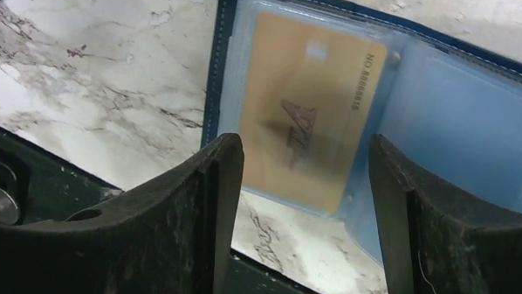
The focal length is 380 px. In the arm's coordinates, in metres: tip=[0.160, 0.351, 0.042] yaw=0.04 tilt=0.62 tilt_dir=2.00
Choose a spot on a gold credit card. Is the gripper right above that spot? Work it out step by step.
Gold credit card: pixel (312, 109)
Spot straight below the gripper: (313, 129)
Gap right in the picture ≈ -0.001 m
Gap up in the picture ≈ 0.009 m
Picture right, in the arm's axes = (cos(yaw), sin(yaw)) = (cos(0.04), sin(0.04)) = (0.999, 0.040)
Picture up, in the arm's axes = (-sin(yaw), cos(yaw)) = (-0.040, 0.999)
Move = gap right · picture right + gap up · picture up = -0.001 · (0.999, 0.040) + 0.009 · (-0.040, 0.999) = (-0.001, 0.009) m
Target = tip + move = (0.160, 0.351) + (-0.001, 0.009) = (0.159, 0.360) m
Distance to move = √((-0.001)² + 0.009²) = 0.009 m
Lined up (within 0.02 m)? 0.009 < 0.02, so yes
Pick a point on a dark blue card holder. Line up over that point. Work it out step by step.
Dark blue card holder: pixel (416, 109)
Spot straight below the gripper: (313, 129)
Gap right in the picture ≈ 0.042 m
Gap up in the picture ≈ 0.012 m
Picture right, in the arm's axes = (cos(yaw), sin(yaw)) = (cos(0.04), sin(0.04)) = (0.999, 0.040)
Picture up, in the arm's axes = (-sin(yaw), cos(yaw)) = (-0.040, 0.999)
Move = gap right · picture right + gap up · picture up = 0.042 · (0.999, 0.040) + 0.012 · (-0.040, 0.999) = (0.041, 0.014) m
Target = tip + move = (0.160, 0.351) + (0.041, 0.014) = (0.201, 0.365) m
Distance to move = √(0.041² + 0.014²) = 0.043 m
Lined up already (within 0.02 m)? 0.043 ≥ 0.02, so no
